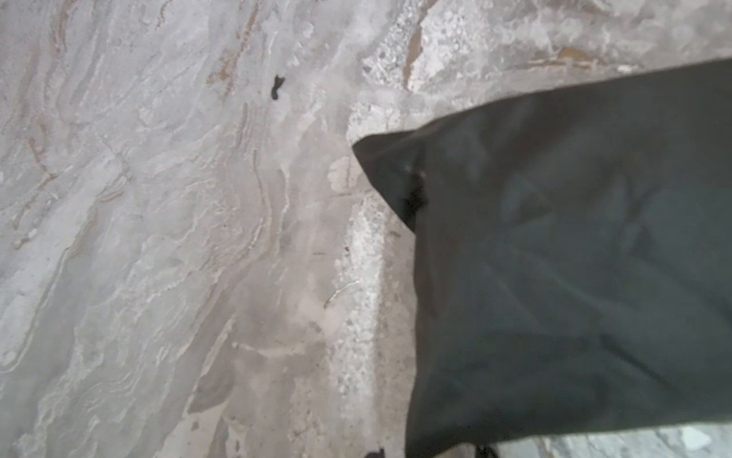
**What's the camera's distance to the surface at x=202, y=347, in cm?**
Estimated at 15.4 cm.

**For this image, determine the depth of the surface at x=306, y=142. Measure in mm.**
Estimated at 146 mm.

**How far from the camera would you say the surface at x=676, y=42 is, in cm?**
The surface at x=676, y=42 sits about 9.5 cm away.

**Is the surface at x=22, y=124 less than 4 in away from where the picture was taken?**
No

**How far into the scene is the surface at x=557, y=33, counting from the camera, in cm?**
Roughly 11.0 cm.

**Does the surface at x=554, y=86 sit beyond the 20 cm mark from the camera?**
No

